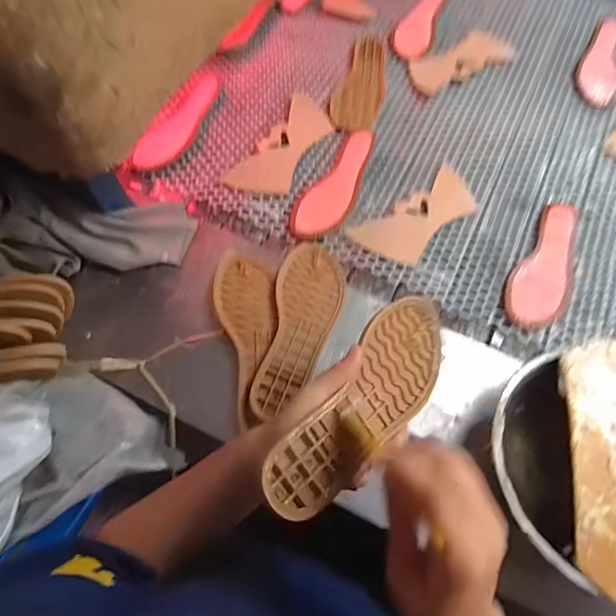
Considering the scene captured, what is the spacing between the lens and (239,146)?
2.167ft

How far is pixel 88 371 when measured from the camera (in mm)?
465

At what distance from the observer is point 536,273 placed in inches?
22.33

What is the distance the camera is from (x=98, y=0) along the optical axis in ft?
1.234

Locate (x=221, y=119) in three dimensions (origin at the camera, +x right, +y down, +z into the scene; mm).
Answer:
(-143, -310, 680)

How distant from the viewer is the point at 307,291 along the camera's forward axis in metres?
0.515

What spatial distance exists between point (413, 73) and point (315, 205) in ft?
1.109

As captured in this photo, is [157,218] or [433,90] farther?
[433,90]

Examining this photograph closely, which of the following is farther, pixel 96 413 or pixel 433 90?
pixel 433 90

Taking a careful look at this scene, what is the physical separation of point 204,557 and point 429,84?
0.768 metres

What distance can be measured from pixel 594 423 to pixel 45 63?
594 millimetres

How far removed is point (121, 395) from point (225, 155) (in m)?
0.398

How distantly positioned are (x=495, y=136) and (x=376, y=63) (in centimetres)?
24.8

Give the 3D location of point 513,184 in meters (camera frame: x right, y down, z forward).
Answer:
(0.320, -0.192, 0.644)

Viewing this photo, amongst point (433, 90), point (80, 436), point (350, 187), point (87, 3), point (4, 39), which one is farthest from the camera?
point (433, 90)

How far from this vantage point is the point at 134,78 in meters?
0.446

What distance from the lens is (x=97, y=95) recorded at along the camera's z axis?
1.357 ft

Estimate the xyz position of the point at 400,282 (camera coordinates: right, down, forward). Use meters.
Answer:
(0.125, -0.034, 0.560)

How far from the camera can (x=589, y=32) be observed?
0.775 m

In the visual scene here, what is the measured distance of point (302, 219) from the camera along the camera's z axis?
0.601 meters

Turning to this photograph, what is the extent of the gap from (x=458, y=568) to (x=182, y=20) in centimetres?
57.3

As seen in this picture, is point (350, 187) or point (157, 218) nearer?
point (157, 218)

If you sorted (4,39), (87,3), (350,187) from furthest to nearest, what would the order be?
(350,187), (87,3), (4,39)
